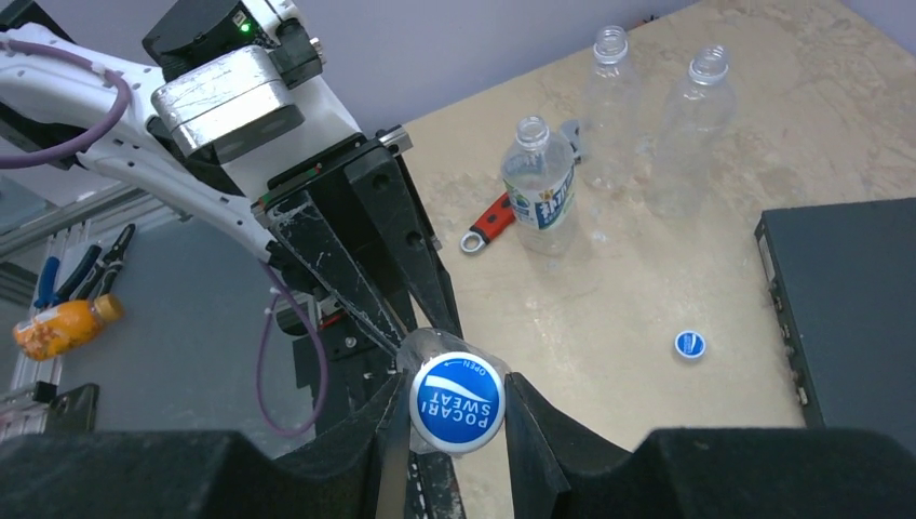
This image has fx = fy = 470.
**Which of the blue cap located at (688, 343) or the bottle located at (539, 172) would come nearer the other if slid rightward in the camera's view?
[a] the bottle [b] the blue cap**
[a] the bottle

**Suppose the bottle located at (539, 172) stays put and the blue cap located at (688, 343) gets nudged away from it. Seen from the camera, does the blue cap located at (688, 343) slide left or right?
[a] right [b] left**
[a] right

